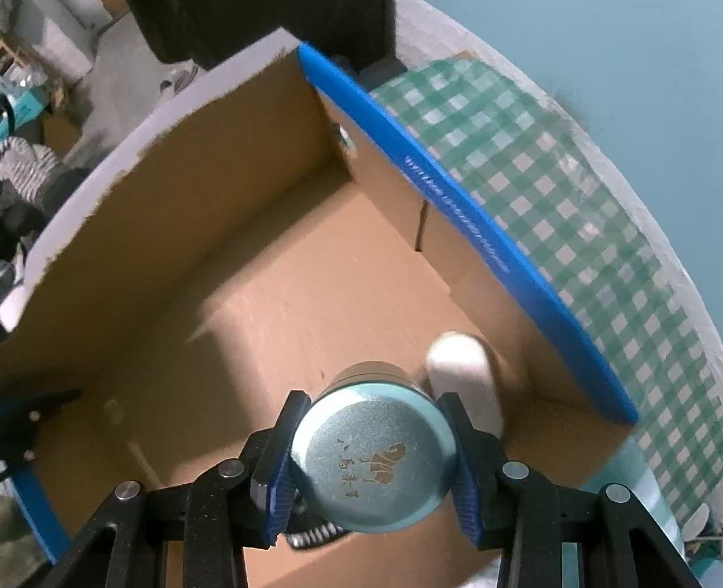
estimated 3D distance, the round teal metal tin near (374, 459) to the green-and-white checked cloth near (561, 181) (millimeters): 659
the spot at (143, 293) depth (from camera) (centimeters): 21.1
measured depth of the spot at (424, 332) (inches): 8.5
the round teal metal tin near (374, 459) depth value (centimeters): 8.0
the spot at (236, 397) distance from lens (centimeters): 21.8
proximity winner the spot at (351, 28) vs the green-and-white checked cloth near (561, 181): green-and-white checked cloth near (561, 181)
